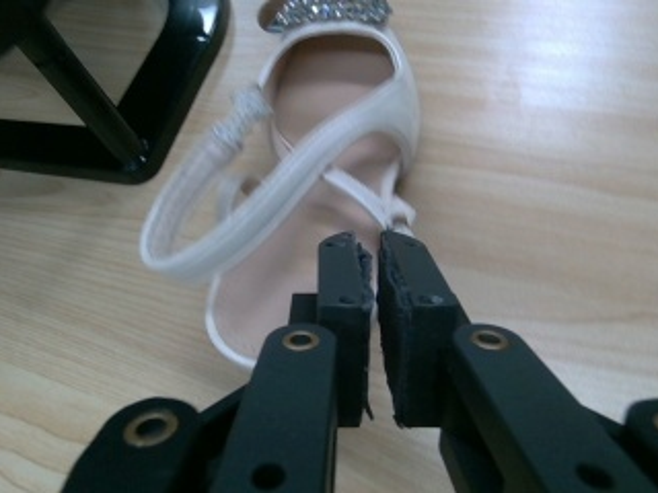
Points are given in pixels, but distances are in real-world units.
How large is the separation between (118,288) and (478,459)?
0.635 feet

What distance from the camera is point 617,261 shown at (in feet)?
0.597

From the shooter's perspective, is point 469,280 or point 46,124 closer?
point 469,280

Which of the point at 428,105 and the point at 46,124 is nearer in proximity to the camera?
the point at 428,105

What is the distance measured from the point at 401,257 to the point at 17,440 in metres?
0.190

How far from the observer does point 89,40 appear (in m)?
0.316

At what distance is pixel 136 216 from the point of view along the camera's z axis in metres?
0.234

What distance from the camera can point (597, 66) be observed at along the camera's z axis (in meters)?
0.232

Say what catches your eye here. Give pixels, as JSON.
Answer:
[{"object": "sandal", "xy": [309, 175]}]

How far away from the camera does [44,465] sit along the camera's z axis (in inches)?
7.12

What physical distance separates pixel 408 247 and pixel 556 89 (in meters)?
0.181

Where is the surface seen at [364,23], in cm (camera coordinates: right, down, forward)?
(1.7, -10.3, 20.5)

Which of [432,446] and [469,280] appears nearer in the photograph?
[432,446]

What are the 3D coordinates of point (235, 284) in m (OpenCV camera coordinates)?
(-0.042, 0.017, 0.201)

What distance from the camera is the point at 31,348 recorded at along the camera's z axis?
20.7cm

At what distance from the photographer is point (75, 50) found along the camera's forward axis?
314 millimetres

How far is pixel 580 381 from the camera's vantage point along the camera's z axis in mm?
163

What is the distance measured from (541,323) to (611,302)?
29 mm
